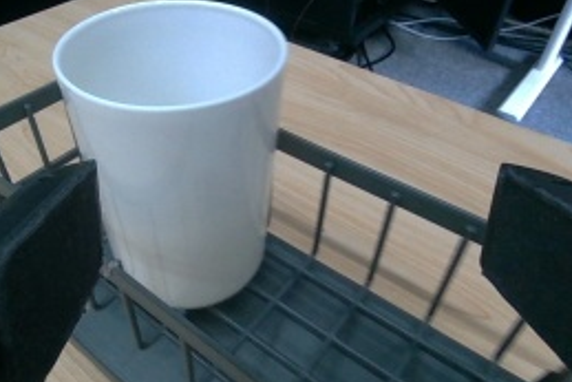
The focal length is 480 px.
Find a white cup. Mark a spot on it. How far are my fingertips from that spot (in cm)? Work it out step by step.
Where the fingertips would meet: pixel (282, 195), depth ~ 11.2 cm
White cup: pixel (168, 65), depth ~ 19.0 cm
Forward = object depth - fingertip depth = 19.0 - 11.2 = 7.8 cm
Right of the fingertips ~ -3.9 cm
Down from the fingertips ~ -4.7 cm
Distance = sqrt(forward**2 + right**2 + down**2) = sqrt(7.8**2 + (-3.9)**2 + (-4.7)**2) = 9.9 cm
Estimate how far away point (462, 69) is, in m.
1.62
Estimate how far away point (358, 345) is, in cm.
19.6
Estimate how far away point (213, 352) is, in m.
0.13
